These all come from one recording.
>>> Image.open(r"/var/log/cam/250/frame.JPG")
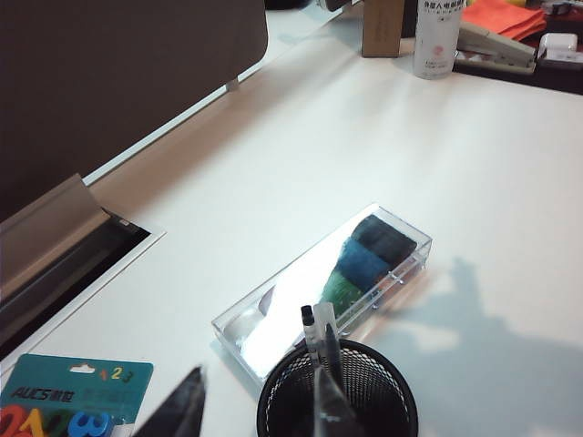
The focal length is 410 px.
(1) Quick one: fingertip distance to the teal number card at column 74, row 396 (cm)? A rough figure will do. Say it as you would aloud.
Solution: thirty-three centimetres
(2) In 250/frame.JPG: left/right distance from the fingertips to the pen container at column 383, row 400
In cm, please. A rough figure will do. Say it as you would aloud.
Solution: right by six centimetres
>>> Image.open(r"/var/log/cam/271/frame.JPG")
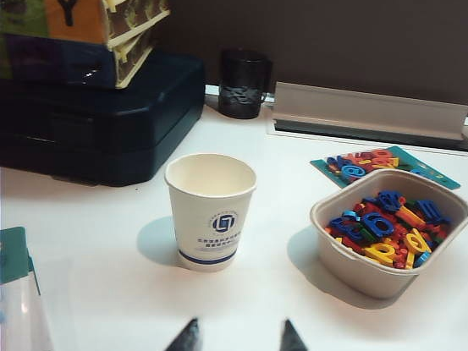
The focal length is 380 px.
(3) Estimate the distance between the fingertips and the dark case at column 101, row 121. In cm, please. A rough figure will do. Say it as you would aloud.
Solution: thirty-five centimetres
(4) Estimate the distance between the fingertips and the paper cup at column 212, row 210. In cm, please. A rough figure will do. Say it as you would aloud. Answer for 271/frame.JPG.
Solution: twenty centimetres
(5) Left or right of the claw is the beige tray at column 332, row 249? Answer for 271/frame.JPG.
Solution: right
